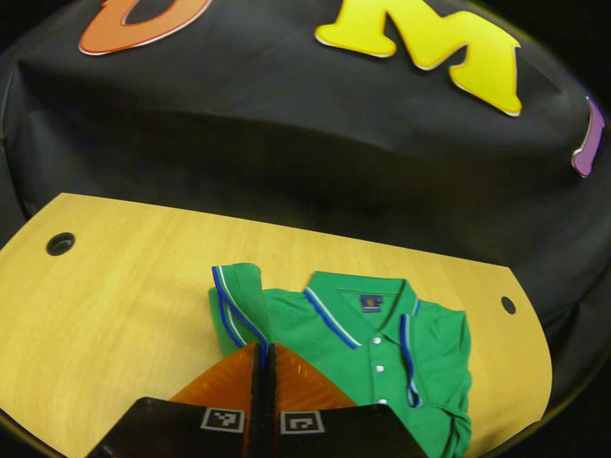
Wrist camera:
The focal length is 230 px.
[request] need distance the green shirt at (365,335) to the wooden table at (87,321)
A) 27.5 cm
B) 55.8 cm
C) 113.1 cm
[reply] A)
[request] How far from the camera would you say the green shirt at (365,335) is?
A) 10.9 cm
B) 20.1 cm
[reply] B)
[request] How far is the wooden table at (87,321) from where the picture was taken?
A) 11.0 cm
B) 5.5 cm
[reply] A)
